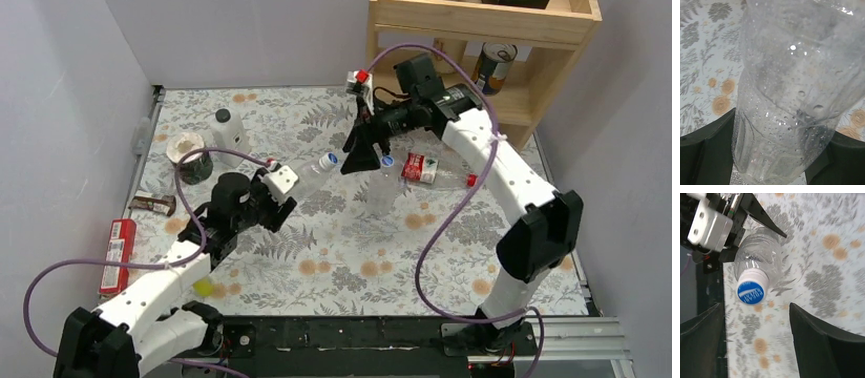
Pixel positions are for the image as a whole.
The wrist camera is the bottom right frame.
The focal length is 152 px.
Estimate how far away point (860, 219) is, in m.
0.357
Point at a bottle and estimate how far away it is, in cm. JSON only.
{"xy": [759, 258], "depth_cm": 16.5}
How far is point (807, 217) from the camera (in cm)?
41.7
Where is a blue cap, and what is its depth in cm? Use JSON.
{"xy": [750, 291], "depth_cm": 13.7}
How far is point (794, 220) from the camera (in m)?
0.435
